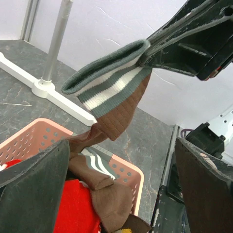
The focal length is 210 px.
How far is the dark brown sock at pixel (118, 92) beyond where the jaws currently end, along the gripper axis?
around 0.044 m
